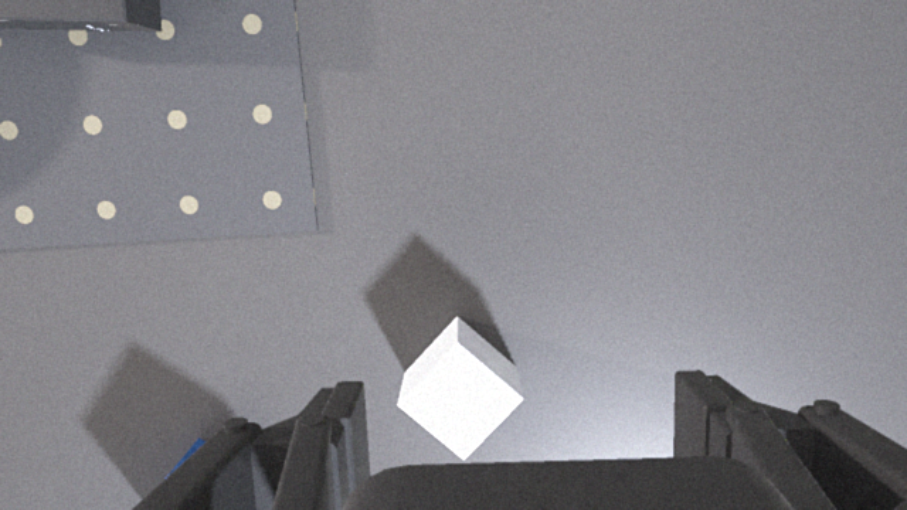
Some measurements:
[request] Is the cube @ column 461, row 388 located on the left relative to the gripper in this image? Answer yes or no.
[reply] yes
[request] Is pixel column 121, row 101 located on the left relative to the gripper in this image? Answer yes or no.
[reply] yes
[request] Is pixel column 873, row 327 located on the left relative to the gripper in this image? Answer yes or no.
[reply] no
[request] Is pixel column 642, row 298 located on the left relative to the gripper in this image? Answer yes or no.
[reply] no
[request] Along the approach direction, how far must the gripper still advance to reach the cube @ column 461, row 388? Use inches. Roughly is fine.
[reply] 3 inches
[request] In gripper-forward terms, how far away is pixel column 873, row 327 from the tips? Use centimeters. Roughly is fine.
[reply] 12 centimeters
